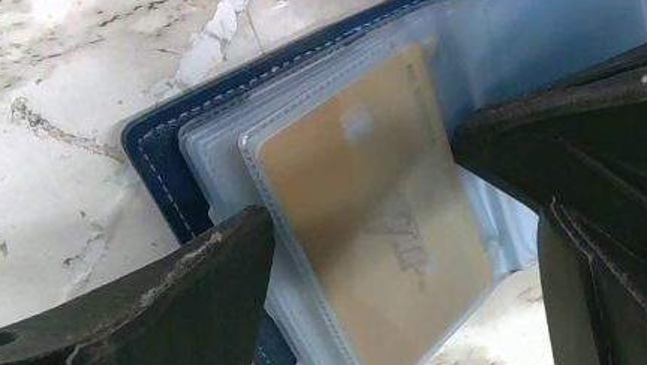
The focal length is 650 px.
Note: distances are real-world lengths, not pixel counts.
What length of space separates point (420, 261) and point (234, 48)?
7.5 cm

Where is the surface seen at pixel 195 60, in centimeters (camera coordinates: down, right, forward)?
(-2.9, -2.9, 15.8)

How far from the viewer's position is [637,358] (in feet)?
0.25

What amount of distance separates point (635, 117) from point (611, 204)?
0.084ft

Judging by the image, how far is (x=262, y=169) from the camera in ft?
0.48

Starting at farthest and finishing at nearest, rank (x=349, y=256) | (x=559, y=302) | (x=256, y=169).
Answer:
(x=349, y=256) → (x=256, y=169) → (x=559, y=302)

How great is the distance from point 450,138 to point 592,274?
8.6 centimetres

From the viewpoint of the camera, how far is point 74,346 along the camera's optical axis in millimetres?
77

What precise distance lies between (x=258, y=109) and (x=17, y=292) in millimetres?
70

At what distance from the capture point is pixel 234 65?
6.38 inches

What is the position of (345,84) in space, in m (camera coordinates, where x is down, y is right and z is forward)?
(-0.023, 0.006, 0.155)

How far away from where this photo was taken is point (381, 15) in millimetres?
167

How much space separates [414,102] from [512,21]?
1.49 inches

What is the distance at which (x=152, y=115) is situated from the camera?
0.513 ft

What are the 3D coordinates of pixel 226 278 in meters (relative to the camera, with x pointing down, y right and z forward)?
(0.017, -0.016, 0.119)

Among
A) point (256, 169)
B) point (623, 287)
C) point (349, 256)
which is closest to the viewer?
point (623, 287)

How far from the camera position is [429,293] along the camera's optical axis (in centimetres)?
18.6

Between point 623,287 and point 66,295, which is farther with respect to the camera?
point 66,295

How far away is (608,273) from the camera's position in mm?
94

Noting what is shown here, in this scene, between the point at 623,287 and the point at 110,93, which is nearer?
the point at 623,287

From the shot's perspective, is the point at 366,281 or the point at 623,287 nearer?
the point at 623,287

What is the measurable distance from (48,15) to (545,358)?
0.20 meters

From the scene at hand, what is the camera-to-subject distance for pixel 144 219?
0.17m
